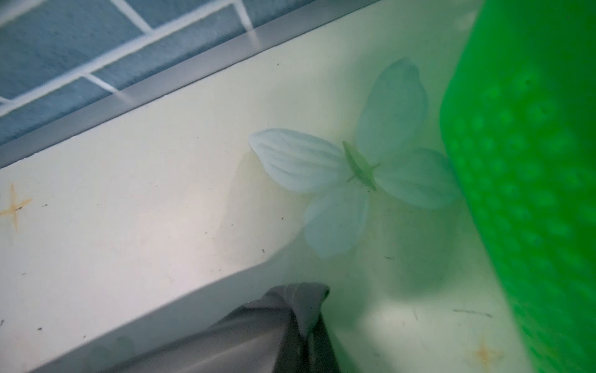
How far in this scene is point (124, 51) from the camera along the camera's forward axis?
15.2cm

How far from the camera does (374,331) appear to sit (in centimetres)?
10.9

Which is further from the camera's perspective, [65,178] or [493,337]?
[65,178]

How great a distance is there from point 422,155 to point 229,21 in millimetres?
160

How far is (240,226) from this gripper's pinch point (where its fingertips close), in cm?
6.0

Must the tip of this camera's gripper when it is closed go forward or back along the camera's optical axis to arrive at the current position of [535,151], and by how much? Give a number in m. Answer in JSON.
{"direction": "back", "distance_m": 0.035}

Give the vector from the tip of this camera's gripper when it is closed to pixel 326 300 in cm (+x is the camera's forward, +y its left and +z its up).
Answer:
(2.1, -1.4, -0.4)

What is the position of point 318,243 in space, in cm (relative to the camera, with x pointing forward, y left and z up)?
(11.9, -0.9, -2.6)

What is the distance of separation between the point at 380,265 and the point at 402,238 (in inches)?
0.71

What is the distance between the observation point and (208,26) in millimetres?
152

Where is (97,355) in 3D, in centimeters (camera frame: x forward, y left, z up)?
(13.3, 13.1, -9.5)

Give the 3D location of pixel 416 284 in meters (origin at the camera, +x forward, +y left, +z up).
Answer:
(0.109, -0.059, -0.044)

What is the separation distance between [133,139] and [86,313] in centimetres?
11.3

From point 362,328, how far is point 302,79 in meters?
0.140

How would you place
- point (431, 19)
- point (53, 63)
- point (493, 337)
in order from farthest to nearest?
point (53, 63)
point (431, 19)
point (493, 337)

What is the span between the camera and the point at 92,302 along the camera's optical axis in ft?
0.454

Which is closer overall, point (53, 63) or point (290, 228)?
point (290, 228)

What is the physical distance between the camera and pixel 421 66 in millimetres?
122

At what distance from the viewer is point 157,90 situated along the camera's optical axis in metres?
0.166

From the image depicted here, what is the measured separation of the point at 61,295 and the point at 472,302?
9.94 inches

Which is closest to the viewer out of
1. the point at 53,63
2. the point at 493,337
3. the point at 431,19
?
the point at 493,337

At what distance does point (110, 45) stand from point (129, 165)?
0.256 ft

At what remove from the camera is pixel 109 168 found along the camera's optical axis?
0.149m

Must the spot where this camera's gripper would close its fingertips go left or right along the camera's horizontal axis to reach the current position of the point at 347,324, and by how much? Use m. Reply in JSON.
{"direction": "right", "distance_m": 0.024}

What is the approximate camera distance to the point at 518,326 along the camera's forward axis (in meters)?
0.097

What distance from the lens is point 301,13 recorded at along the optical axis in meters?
0.154
